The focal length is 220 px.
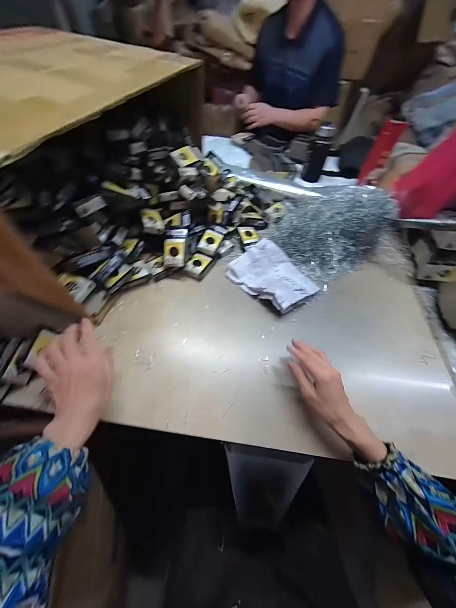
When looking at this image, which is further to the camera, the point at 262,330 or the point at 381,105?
the point at 381,105

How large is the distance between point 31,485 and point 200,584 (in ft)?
1.274

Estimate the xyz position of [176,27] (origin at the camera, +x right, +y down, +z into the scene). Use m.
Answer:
(-0.379, -2.017, 1.627)

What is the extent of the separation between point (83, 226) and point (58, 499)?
0.419m

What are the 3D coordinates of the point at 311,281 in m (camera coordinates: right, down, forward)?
(0.210, -0.056, 0.560)

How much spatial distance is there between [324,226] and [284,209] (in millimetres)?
180

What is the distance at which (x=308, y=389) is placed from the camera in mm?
354

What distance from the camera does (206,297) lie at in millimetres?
530

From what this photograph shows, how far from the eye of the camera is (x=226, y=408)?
401 millimetres

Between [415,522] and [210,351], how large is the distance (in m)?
0.362

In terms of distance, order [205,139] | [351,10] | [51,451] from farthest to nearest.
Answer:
[351,10], [205,139], [51,451]

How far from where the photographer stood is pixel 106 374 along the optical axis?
0.346m

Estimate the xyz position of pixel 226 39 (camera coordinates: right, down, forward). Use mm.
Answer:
(-14, -1985, 1670)

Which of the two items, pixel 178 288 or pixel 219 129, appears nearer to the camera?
pixel 178 288

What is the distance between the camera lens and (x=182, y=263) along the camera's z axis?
52.9 cm

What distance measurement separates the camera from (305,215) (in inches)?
22.77

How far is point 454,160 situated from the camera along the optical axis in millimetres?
506

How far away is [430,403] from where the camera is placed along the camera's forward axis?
1.367 ft

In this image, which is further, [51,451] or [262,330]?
[262,330]

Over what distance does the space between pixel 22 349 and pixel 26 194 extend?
0.877ft

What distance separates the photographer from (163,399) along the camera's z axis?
15.72 inches

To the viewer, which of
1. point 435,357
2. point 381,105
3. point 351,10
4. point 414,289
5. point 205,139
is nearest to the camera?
point 435,357

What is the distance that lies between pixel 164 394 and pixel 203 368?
8.4 centimetres
